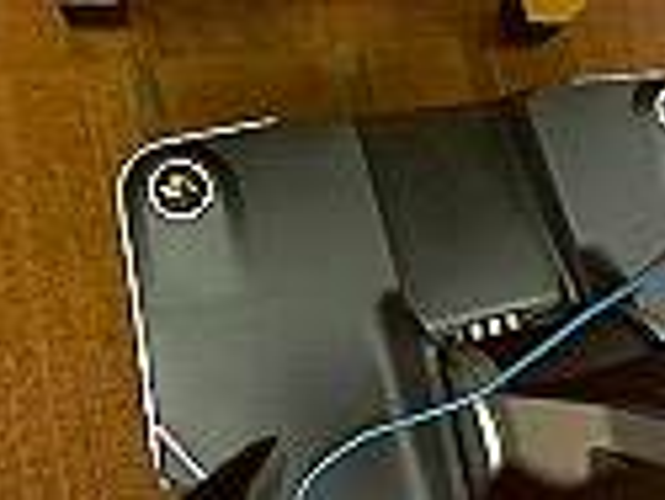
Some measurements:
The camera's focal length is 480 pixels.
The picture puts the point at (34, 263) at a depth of 67 cm.
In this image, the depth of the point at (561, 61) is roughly 86 cm.
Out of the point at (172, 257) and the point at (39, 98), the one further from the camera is the point at (39, 98).
